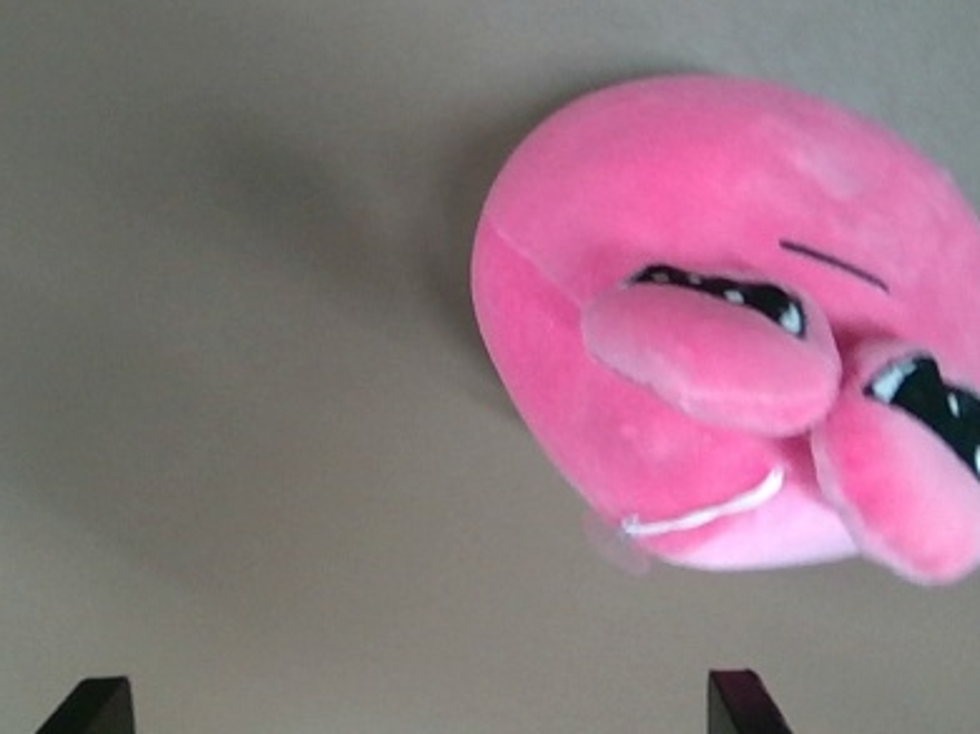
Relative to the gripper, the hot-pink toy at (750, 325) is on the right.
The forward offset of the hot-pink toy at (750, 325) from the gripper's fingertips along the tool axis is 63mm.
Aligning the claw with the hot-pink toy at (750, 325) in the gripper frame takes 71mm to the right and 55mm up.
